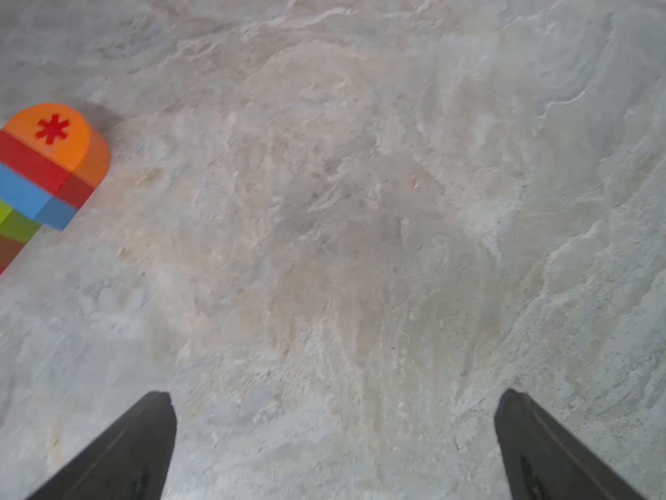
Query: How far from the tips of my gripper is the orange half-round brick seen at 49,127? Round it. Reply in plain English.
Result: Distance from the claw tips to the orange half-round brick seen at 49,127 is estimated at 28 cm.
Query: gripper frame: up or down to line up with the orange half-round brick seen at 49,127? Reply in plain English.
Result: In the gripper's own frame, pointing straight at the orange half-round brick seen at 49,127 requires the gripper to move up.
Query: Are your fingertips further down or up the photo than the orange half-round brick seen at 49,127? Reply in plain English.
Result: The fingertips are further down in the photo.
